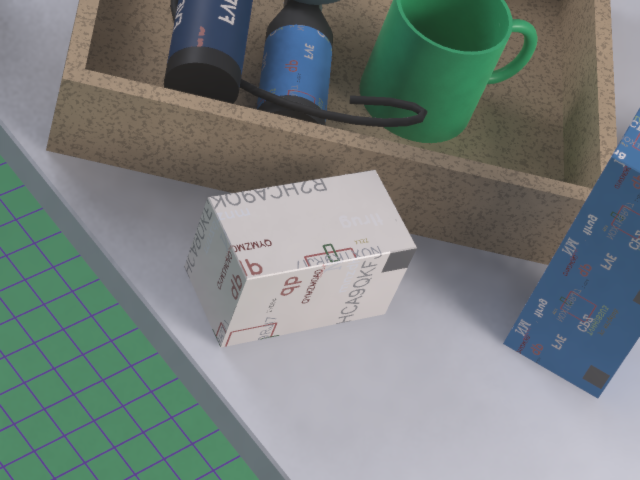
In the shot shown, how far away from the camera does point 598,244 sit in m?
1.226

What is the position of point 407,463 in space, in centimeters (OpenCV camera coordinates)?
(5.8, 14.7, 124.3)

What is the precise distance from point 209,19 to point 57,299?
2.564 ft

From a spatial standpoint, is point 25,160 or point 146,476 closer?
point 25,160

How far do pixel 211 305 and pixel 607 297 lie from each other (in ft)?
0.864

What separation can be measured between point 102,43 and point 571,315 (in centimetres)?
40.6

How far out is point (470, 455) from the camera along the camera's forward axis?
1260 millimetres

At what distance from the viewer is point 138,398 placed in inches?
78.33

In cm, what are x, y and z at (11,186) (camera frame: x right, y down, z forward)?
(-34.7, -6.0, 212.2)

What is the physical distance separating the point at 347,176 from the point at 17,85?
25.8cm

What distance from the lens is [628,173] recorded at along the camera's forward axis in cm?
117.7

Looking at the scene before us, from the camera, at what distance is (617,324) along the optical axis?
1264mm

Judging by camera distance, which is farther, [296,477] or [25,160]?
[25,160]

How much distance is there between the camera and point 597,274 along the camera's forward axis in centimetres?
124.3

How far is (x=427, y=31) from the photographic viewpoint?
1.455 m

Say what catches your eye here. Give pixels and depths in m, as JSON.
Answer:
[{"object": "mug", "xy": [440, 67], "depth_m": 1.364}]

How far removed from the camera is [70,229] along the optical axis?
1.312m

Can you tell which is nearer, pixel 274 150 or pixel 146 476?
pixel 274 150
